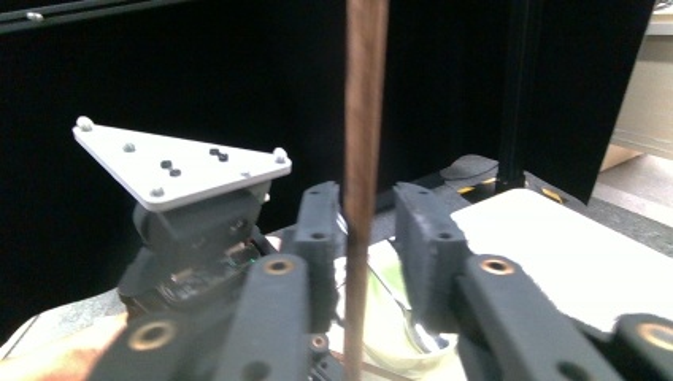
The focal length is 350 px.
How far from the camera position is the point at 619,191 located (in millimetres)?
1555

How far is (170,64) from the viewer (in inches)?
41.26

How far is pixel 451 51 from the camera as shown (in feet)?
4.854

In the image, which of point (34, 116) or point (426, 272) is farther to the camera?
point (34, 116)

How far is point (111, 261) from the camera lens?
1239mm

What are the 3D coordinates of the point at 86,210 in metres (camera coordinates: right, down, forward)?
(-0.822, 0.070, 1.130)

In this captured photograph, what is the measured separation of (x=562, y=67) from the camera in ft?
3.948

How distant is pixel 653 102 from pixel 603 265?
1306mm

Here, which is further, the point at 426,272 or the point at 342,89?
the point at 342,89

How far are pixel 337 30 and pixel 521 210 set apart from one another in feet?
3.135

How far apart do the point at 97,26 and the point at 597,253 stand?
122.7 centimetres

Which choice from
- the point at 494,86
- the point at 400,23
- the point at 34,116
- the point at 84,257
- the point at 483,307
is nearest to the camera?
the point at 483,307

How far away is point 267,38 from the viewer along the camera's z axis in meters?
1.130

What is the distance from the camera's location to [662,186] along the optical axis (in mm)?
1526

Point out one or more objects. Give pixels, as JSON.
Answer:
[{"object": "chopstick", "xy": [364, 119]}]

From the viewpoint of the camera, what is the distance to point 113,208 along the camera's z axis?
1.161 metres

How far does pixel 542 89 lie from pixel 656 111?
0.422 meters

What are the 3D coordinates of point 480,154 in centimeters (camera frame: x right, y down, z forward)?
(72.2, -17.2, 171.8)
